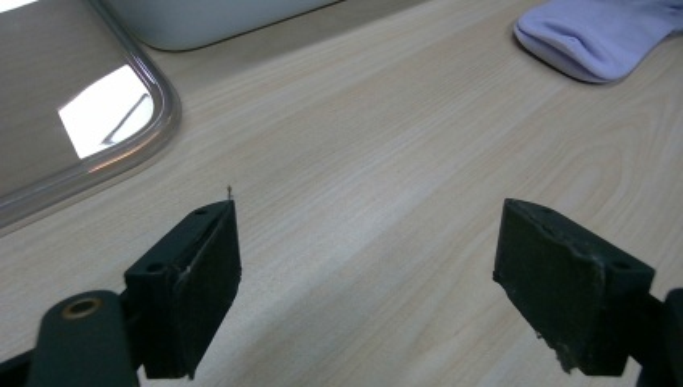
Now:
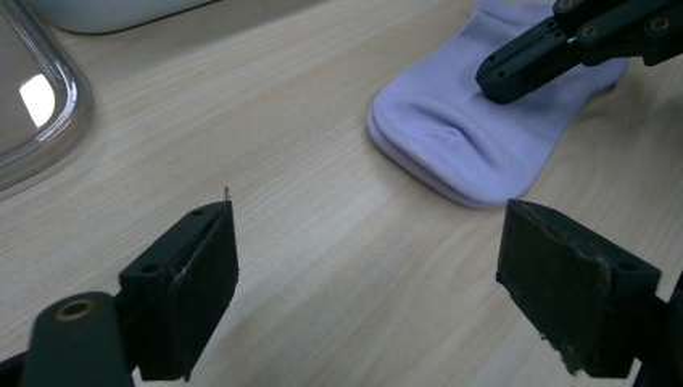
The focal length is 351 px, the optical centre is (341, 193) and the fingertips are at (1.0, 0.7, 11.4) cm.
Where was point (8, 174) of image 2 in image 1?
[115, 166]
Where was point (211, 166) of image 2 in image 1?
[278, 162]
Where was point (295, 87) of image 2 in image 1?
[347, 97]
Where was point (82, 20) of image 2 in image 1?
[167, 39]
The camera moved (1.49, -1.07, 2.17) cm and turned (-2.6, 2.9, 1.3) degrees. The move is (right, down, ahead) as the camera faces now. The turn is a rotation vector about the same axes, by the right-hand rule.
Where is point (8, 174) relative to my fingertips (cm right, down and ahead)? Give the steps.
Match in image 1: (115, 166)
Lens distortion: small
Corrected for the turn = (115, 166) rotated by (2.6, -2.9, -1.3) degrees = (87, 154)
Disparity in x = 87 - 8 = 79 px
Pixels from centre = 87 - 341 = -254 px
Depth = (focal length × move right - pixels from centre × move ahead) / disparity = (351 × 1.49 - (-254) × 2.17) / 79 = (522.99 - (-551.18)) / 79 = 1074.17 / 79 = 13.6 cm
Right of the camera = (x - centre x) × depth / focal length = (8 - 341) × 13.6 / 351 = -12.9 cm
Down from the camera = (y - centre y) × depth / focal length = (174 - 193) × 13.6 / 351 = -0.7 cm
From the fingertips = (right, down, depth) - fingertips = (-12.9, -0.7, 13.6) - (1.0, 0.7, 11.4) = (-13.9, -1.4, 2.2) cm
Would the fingertips close on that exact spot? no
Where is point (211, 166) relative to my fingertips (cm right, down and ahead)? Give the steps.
Match in image 1: (278, 162)
Lens distortion: small
Corrected for the turn = (278, 162) rotated by (2.6, -2.9, -1.3) degrees = (258, 147)
Disparity in x = 258 - 211 = 47 px
Pixels from centre = 258 - 341 = -83 px
Depth = (focal length × move right - pixels from centre × move ahead) / disparity = (351 × 1.49 - (-83) × 2.17) / 47 = (522.99 - (-180.11)) / 47 = 703.1 / 47 = 15.0 cm
Right of the camera = (x - centre x) × depth / focal length = (211 - 341) × 15.0 / 351 = -5.6 cm
Down from the camera = (y - centre y) × depth / focal length = (166 - 193) × 15.0 / 351 = -1.2 cm
From the fingertips = (right, down, depth) - fingertips = (-5.6, -1.2, 15.0) - (1.0, 0.7, 11.4) = (-6.6, -1.9, 3.6) cm
Would the fingertips close on that exact spot? no
